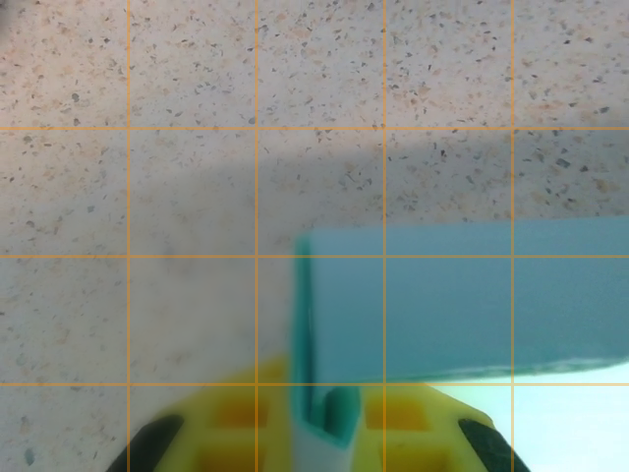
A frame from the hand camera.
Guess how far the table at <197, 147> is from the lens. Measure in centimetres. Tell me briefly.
The camera is 15.6 cm from the table at <197, 147>.
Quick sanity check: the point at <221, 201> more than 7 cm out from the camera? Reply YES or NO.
YES
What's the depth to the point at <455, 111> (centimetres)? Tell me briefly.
15.1 cm, roughly.
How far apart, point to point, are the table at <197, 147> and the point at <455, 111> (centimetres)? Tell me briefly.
Approximately 10.5 cm.
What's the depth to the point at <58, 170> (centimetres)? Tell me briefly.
15.8 cm or so.
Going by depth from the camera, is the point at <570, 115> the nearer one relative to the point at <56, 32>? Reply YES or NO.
YES
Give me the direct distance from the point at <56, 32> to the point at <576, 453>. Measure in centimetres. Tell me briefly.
Around 26.8 cm.
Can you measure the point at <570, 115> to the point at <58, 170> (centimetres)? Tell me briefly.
approx 20.8 cm
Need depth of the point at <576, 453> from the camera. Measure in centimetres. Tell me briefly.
Approximately 12.7 cm.
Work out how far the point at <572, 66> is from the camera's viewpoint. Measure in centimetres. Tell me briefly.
Around 15.2 cm.
